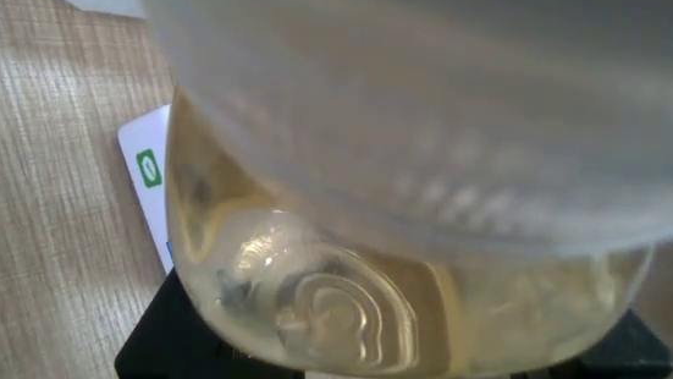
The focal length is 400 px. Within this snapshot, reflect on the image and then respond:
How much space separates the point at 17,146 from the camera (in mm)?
169

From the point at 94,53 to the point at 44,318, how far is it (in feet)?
0.424

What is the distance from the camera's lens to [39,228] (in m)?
0.171

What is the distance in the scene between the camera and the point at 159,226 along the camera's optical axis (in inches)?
7.68

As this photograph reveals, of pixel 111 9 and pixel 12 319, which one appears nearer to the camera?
pixel 12 319

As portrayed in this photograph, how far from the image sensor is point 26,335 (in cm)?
16.3

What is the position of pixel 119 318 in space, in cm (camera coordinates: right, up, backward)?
(-10.6, -6.3, -19.0)

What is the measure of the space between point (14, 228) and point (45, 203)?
0.015 meters

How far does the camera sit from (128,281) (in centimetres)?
19.5

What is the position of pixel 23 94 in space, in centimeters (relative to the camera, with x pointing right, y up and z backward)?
(-14.1, 4.3, -17.3)

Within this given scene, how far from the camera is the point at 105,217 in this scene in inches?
7.52

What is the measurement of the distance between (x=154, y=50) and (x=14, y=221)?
109mm

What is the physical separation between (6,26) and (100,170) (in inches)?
2.92

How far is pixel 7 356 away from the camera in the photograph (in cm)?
15.8

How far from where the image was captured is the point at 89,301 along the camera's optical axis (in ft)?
0.596

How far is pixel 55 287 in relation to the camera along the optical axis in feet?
0.566

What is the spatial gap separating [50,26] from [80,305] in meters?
0.133

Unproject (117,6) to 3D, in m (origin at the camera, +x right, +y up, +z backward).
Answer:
(-0.111, 0.093, -0.195)

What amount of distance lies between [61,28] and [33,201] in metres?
0.085
